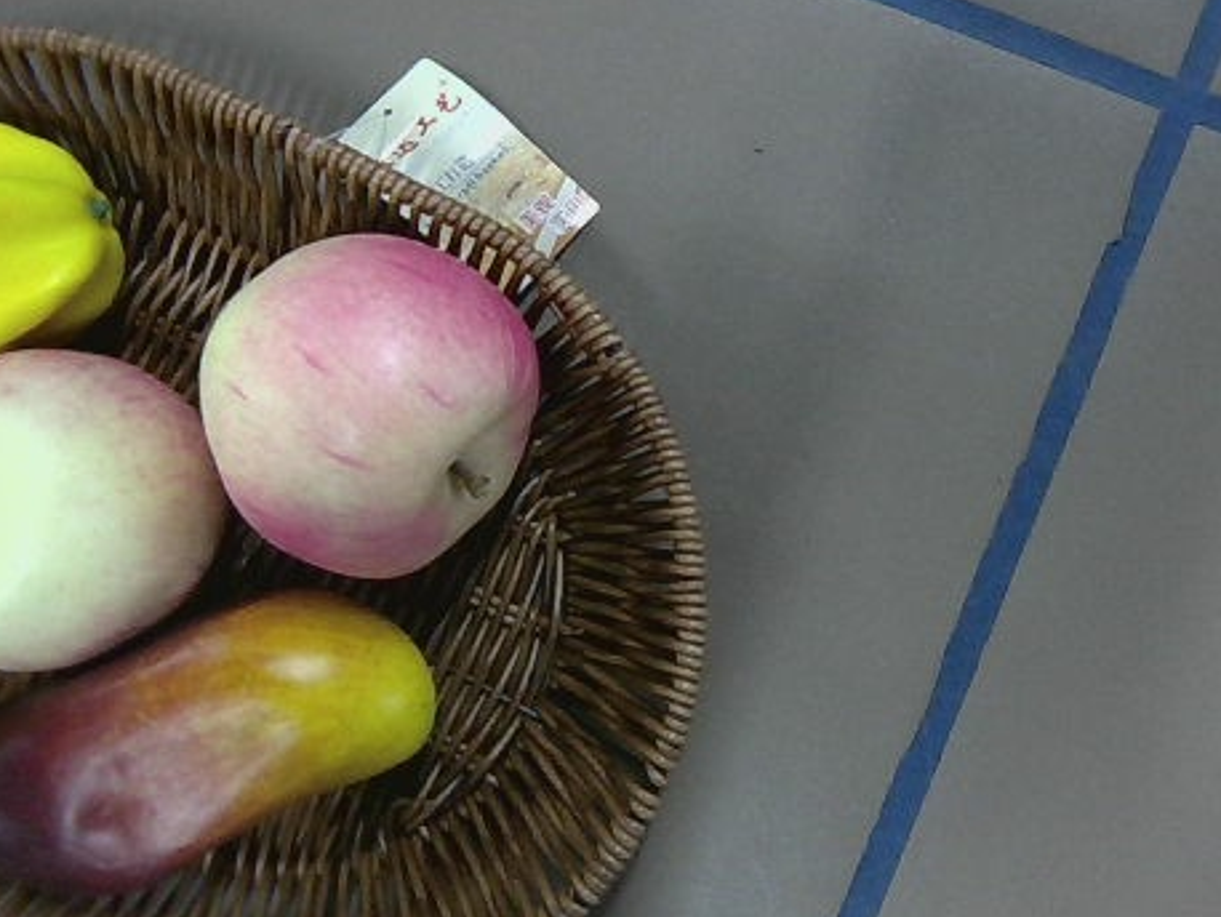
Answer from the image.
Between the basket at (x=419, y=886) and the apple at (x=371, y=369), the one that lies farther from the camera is the basket.
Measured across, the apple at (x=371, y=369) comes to 8 centimeters.
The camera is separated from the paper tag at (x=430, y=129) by 36 centimeters.
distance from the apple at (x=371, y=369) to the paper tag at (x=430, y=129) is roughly 11 centimeters
